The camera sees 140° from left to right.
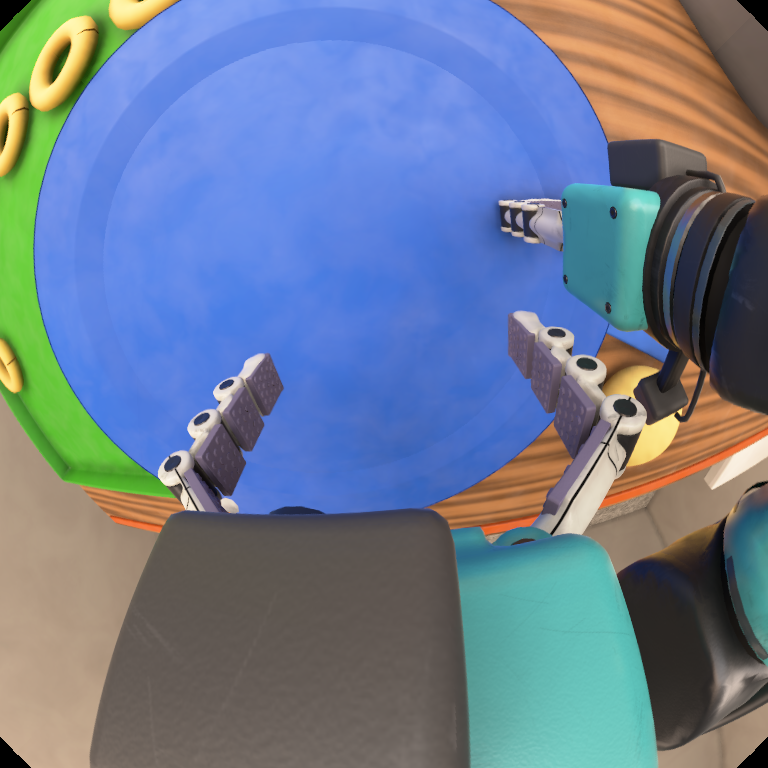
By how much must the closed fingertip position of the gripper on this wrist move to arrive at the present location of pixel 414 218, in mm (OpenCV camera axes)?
(19, -100, 49)

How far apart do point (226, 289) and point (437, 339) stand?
16.9 cm

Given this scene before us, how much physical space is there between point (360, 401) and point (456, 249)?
0.487 feet

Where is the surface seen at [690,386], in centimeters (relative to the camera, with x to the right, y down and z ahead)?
(44.4, 0.4, 30.1)

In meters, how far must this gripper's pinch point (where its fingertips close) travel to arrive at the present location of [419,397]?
0.137

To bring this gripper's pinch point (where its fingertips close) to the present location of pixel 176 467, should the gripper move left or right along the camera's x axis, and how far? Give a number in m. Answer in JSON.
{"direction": "left", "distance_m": 0.071}

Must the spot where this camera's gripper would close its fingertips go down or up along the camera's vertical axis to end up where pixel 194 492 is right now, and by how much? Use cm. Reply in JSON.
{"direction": "down", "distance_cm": 4.8}

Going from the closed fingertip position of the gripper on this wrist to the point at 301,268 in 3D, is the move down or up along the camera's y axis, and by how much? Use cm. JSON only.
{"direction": "up", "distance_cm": 6.5}

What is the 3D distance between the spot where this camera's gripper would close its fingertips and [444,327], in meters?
0.113

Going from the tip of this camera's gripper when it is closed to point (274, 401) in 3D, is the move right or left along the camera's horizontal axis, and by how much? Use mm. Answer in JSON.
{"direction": "left", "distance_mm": 56}

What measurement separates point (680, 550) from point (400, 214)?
236 millimetres

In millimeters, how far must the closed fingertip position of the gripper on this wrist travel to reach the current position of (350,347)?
100

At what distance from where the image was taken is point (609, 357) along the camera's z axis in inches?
11.23

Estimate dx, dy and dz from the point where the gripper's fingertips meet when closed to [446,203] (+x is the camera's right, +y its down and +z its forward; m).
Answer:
(0.042, -0.112, 0.045)

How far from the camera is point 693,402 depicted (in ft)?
0.304

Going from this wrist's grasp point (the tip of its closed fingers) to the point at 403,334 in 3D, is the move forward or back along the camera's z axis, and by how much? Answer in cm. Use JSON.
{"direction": "forward", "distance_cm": 9.6}

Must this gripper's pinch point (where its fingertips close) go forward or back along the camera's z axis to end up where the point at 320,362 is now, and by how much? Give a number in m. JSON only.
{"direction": "forward", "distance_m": 0.097}

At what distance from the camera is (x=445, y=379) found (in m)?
0.274

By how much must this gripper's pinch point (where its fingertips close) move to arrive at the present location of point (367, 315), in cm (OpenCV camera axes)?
(-1.4, -3.6, 8.3)

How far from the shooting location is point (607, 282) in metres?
0.086
